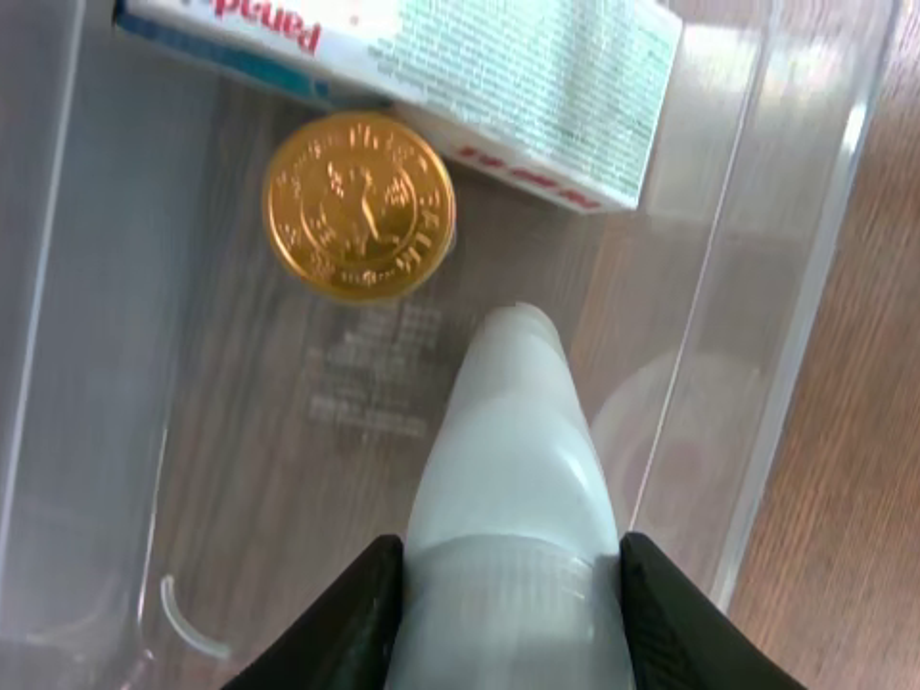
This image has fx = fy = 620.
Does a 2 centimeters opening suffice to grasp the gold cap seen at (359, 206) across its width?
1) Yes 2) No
2) No
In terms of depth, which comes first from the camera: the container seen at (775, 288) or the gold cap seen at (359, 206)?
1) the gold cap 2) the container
1) the gold cap
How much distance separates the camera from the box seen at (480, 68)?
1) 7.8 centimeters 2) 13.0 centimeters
2) 13.0 centimeters
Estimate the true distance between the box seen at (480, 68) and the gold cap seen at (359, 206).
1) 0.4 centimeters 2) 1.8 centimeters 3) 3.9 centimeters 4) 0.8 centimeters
3) 3.9 centimeters
